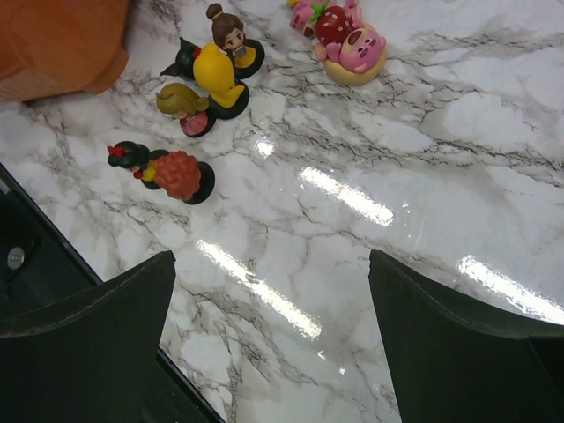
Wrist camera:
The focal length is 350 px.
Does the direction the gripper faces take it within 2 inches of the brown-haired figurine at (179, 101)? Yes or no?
No
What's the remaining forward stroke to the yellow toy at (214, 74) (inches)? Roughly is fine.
About 9 inches
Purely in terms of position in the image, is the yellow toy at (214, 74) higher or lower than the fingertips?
Higher
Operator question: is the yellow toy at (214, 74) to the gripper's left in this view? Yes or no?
Yes
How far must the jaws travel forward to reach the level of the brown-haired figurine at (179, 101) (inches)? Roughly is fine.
About 8 inches
